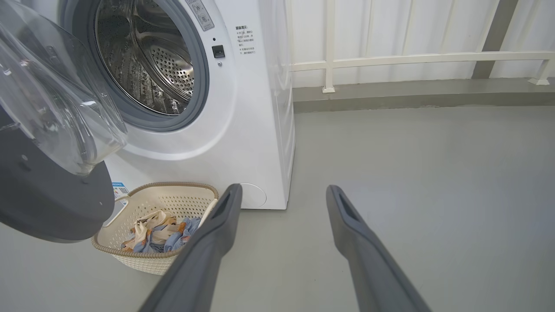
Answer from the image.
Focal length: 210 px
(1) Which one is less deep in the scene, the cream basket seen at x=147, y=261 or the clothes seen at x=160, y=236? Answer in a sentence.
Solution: The cream basket is closer.
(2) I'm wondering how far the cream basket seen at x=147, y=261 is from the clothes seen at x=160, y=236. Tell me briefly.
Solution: Around 4.0 inches, point to point.
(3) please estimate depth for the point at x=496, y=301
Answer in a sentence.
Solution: It's roughly 15.0 inches from the lens.
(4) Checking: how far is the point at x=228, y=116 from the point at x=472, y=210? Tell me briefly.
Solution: Just about 26.5 inches.
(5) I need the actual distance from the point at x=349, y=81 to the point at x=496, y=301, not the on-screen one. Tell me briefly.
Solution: Best guess: 44.2 inches.
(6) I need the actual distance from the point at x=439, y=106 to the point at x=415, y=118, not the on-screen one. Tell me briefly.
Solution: Looks like 7.9 inches.
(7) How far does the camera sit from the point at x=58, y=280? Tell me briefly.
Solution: 21.0 inches from the camera.
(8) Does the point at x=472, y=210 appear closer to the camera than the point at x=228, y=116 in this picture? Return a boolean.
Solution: false
